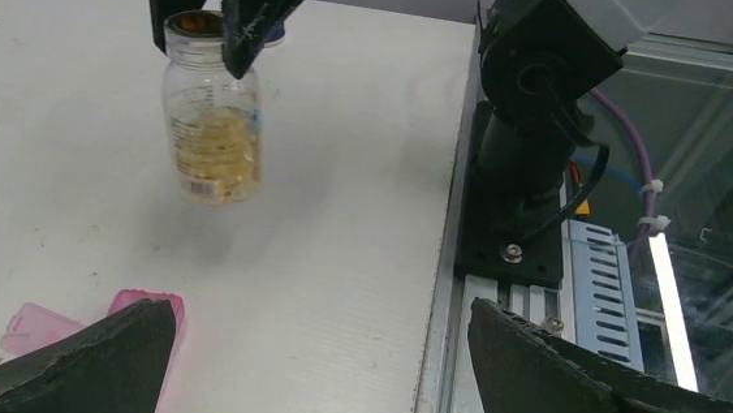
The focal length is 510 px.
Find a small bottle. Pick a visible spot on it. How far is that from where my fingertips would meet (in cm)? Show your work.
Where the fingertips would meet: at (317, 312), depth ≈ 14.9 cm
Small bottle: at (214, 120), depth ≈ 24.7 cm
Forward = object depth - fingertip depth = 24.7 - 14.9 = 9.8 cm
Right of the fingertips ≈ -5.0 cm
Down from the fingertips ≈ -8.1 cm
Distance = √(forward² + right² + down²) = √(9.8² + (-5.0)² + (-8.1)²) = 13.7 cm
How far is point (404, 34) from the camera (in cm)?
54.8
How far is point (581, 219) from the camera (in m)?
0.384
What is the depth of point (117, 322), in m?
0.119
